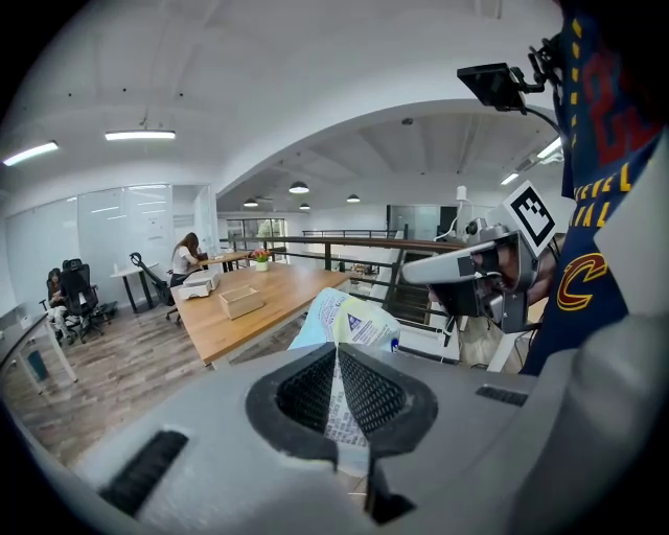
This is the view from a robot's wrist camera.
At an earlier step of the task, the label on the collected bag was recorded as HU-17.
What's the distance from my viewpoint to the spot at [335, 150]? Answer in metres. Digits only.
4.28

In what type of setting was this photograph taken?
An indoor office space

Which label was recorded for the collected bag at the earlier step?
HU-17

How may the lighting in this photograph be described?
Bright and fairly even

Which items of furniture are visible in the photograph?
Tables, desks and office chairs

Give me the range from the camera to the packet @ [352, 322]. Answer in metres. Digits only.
0.13

